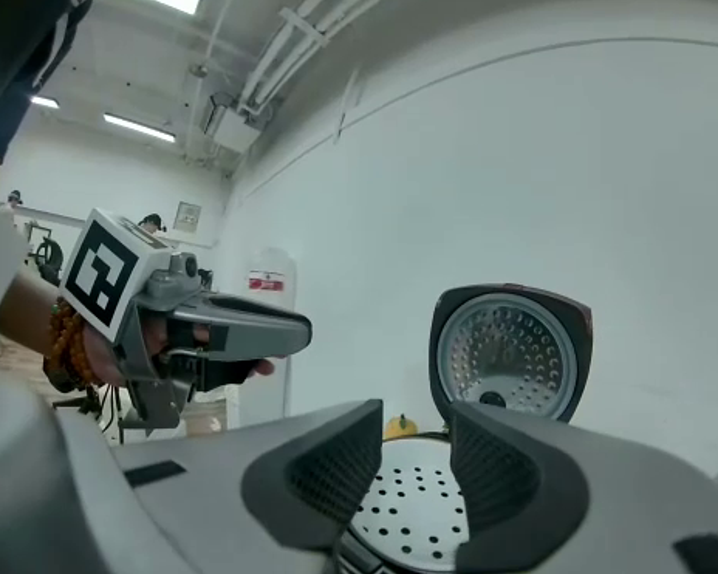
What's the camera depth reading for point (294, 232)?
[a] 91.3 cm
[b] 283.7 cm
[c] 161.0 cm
c
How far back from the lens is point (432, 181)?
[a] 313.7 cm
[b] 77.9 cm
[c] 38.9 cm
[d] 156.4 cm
b
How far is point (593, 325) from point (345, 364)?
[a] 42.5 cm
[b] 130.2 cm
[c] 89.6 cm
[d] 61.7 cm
c
